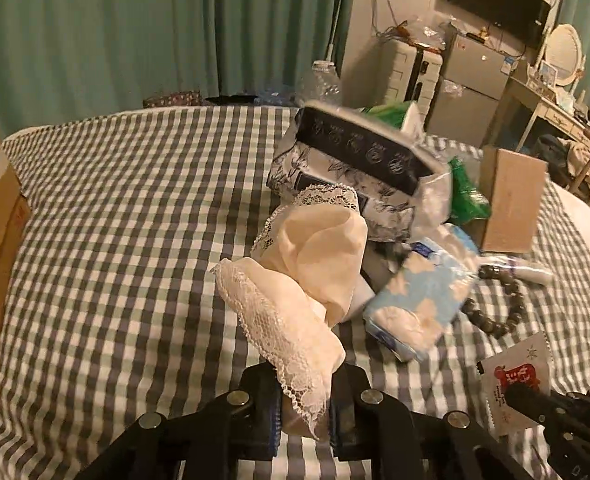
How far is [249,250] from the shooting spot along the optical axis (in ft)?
0.75

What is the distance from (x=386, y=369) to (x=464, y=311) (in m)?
0.09

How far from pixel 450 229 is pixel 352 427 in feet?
0.59

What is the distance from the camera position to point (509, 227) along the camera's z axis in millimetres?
222

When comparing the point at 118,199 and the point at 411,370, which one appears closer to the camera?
the point at 411,370

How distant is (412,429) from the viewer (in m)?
0.06

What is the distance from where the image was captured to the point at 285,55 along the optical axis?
1622 mm

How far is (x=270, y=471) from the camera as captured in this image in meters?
0.12

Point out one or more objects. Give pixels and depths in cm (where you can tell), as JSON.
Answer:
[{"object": "red label", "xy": [518, 382], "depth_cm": 12.5}, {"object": "blue tissue pack", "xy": [420, 298], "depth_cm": 16.7}, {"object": "cream lace cloth", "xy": [308, 273]}, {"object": "brown card box", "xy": [511, 201], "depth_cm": 21.2}, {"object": "dark band", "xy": [355, 156]}, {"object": "checked tabletop", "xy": [126, 240], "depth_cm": 22.9}]

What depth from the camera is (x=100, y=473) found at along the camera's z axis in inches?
1.49

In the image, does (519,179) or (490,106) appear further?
(490,106)

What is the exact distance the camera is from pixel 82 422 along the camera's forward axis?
126mm

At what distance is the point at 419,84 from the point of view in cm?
124.2

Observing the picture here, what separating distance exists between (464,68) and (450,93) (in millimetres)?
174

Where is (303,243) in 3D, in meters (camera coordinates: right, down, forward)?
(0.003, 0.002, 0.111)

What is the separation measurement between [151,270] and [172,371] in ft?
0.28

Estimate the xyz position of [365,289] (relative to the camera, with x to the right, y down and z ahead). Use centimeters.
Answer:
(4.7, 3.2, 18.3)

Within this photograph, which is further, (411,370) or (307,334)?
(411,370)
